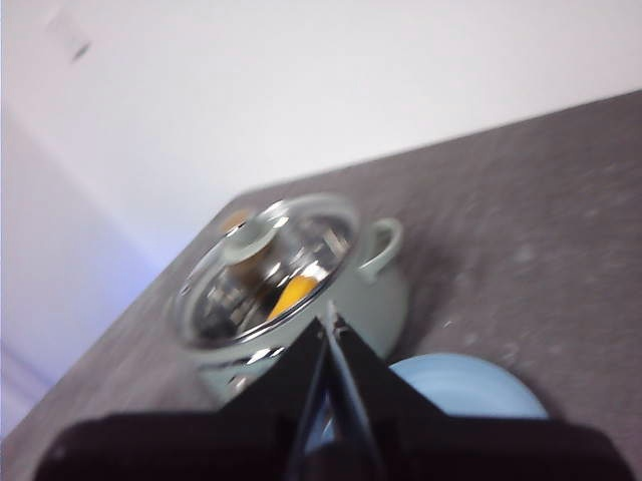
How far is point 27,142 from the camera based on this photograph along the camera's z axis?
128.0 centimetres

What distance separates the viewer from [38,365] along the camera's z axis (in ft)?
4.335

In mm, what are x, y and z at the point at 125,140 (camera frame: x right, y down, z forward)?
(-526, -255, 1178)

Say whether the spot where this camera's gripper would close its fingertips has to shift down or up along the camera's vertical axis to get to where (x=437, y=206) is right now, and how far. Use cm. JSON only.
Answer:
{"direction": "up", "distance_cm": 7.3}

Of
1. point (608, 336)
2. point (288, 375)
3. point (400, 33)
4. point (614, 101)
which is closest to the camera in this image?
point (288, 375)

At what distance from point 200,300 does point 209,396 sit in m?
0.136

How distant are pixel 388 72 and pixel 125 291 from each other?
1.152m

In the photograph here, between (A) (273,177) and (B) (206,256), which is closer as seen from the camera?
(B) (206,256)

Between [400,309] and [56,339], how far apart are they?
4.188 ft

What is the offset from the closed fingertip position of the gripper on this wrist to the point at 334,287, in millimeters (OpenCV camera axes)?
(5, 17, 272)

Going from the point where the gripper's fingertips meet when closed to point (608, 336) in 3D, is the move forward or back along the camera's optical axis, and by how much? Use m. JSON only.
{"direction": "forward", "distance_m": 0.246}

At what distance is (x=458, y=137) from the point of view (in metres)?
0.798

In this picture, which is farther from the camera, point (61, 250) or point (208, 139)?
point (61, 250)

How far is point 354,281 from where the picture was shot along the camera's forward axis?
418 mm

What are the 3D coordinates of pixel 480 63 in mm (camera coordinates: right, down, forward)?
(233, -269, 696)

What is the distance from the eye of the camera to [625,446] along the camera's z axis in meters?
0.311

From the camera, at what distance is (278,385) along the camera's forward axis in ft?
0.289

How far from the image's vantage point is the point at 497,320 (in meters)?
0.449

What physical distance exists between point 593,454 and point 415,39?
2.451 ft

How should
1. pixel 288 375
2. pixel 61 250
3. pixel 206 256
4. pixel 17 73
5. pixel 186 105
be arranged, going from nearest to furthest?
pixel 288 375
pixel 206 256
pixel 186 105
pixel 17 73
pixel 61 250

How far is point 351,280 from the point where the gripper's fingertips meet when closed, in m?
0.284

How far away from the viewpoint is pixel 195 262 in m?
0.947

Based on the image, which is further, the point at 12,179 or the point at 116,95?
the point at 12,179

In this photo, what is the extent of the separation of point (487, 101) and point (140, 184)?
97.5cm

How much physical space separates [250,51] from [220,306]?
53.2 centimetres

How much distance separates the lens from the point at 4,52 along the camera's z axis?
112.1 cm

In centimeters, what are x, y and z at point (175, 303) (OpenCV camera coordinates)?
(-17.4, 7.3, 51.1)
